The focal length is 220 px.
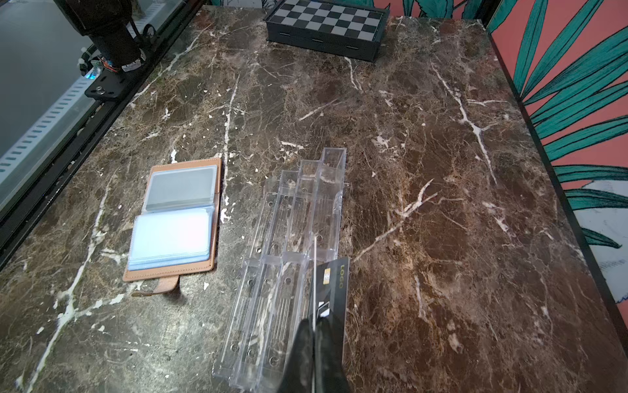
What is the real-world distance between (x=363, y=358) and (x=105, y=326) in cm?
27.7

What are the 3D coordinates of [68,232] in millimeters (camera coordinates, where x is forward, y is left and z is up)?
(290, 321, -36)

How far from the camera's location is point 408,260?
0.27 m

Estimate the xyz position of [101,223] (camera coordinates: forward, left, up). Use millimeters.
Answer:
(296, 283, -26)

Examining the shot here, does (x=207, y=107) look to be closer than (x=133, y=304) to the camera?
No

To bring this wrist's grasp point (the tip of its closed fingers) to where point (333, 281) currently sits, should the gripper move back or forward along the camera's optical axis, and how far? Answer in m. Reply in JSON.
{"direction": "forward", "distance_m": 0.063}

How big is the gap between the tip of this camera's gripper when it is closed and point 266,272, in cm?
17.9

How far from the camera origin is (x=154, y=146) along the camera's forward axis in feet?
1.17

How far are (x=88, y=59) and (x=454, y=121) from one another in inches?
28.84

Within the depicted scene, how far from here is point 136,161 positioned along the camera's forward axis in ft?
1.13

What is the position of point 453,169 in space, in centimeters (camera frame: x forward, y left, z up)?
(32.8, -21.2, 4.6)

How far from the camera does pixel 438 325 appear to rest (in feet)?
0.77

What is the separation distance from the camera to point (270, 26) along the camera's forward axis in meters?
0.47

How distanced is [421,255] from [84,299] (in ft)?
1.30

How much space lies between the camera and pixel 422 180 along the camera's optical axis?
1.049 feet

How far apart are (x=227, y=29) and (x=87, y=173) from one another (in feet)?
1.36

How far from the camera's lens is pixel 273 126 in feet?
1.23

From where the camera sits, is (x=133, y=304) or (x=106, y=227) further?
(x=106, y=227)

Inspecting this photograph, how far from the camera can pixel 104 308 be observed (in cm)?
24.6

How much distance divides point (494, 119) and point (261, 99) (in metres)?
0.41

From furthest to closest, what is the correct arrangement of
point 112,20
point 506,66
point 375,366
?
1. point 506,66
2. point 112,20
3. point 375,366

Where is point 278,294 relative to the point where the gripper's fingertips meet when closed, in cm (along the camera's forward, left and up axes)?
(15.6, 3.8, -4.8)

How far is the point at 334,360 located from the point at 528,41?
2.078ft

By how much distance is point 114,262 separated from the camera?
0.27 m

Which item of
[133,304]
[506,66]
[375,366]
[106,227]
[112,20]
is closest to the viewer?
[375,366]

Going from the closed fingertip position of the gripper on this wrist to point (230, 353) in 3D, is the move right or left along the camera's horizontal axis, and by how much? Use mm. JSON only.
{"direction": "left", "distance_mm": 84}

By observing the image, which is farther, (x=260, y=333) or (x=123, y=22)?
(x=123, y=22)
